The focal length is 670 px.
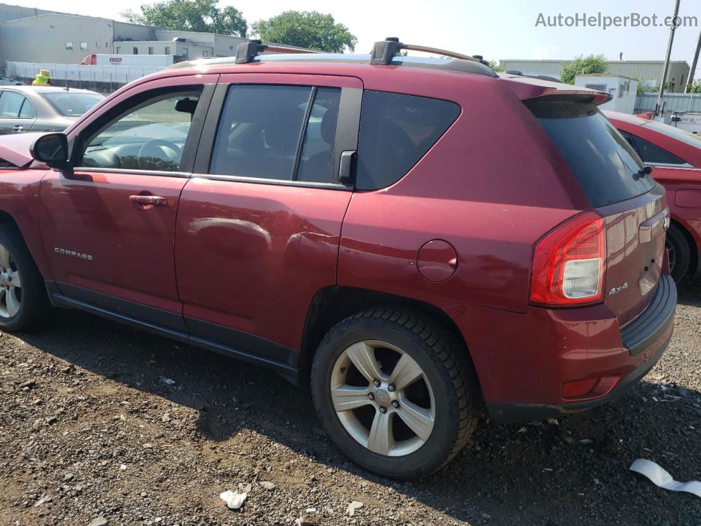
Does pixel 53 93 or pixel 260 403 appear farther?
pixel 53 93

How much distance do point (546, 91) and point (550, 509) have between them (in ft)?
6.00

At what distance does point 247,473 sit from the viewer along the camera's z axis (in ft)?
10.2

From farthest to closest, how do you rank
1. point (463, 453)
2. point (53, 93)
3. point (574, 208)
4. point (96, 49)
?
point (96, 49)
point (53, 93)
point (463, 453)
point (574, 208)

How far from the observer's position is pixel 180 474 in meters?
3.07

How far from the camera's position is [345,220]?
2965 millimetres

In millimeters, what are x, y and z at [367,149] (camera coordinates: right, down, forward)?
(78, -518, 3045)

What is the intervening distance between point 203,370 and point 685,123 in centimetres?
3251

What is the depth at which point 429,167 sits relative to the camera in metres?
2.88

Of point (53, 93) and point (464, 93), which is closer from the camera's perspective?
point (464, 93)

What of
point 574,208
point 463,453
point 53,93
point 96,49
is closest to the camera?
point 574,208

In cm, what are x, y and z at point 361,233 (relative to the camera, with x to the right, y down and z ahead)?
(5, -13, 291)

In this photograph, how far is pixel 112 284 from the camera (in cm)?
392

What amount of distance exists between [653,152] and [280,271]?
14.8 feet

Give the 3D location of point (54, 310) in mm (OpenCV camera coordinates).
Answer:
(-2101, 334, 4664)

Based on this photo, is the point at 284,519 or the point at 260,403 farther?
the point at 260,403

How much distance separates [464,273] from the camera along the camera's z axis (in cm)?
269

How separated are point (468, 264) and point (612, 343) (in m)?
0.67

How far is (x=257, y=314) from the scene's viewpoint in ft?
11.0

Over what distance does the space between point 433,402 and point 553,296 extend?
0.70 meters

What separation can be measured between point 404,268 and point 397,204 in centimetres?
29

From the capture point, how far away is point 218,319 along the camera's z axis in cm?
350

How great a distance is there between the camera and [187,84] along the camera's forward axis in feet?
12.1
